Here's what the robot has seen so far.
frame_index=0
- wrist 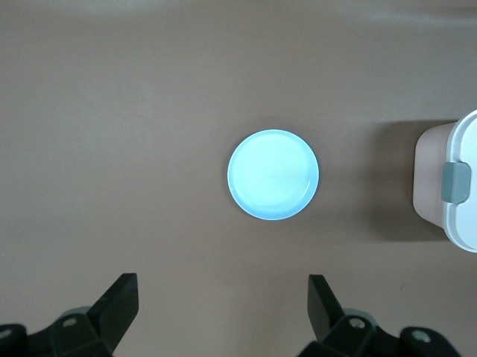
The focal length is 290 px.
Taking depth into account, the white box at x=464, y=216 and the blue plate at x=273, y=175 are 33.0 centimetres apart.
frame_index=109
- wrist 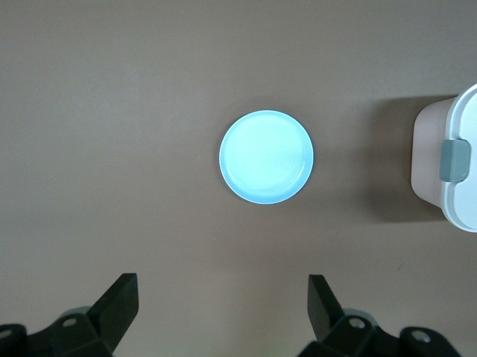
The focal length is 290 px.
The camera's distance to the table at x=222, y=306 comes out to 64.7 centimetres.
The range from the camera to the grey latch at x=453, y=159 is 43.0 centimetres.
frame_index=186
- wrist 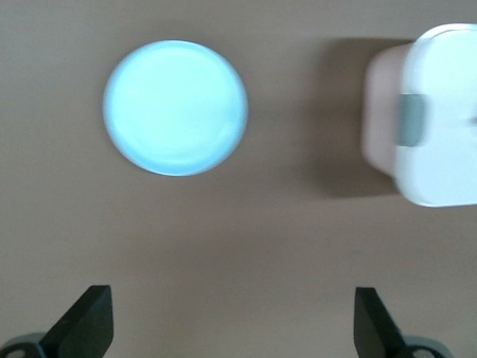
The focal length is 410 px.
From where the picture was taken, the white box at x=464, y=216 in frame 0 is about 45.7 centimetres away.
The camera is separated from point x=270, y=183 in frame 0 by 60.3 centimetres.
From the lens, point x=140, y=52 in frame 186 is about 54.0 centimetres away.
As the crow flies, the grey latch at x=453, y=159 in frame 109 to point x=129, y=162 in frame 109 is 57.1 centimetres.
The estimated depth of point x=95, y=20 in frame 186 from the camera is 53.1 centimetres.
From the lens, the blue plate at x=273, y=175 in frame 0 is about 60.1 centimetres away.
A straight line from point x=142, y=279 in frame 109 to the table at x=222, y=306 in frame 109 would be 18.6 centimetres long.
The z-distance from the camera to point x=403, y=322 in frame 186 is 77.1 centimetres.
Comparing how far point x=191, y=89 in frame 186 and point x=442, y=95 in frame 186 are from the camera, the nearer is point x=442, y=95 in frame 186.
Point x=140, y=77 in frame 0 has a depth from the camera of 58.6 centimetres.
